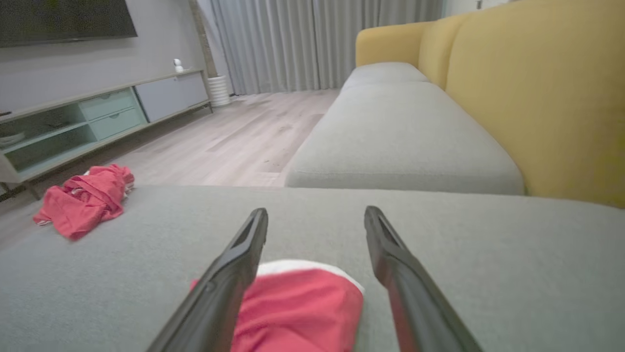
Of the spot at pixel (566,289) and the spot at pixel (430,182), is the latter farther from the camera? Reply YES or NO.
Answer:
YES
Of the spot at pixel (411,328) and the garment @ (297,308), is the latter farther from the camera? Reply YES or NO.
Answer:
YES
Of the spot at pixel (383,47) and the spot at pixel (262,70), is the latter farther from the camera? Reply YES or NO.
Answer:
YES
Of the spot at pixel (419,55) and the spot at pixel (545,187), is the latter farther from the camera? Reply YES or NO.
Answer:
NO
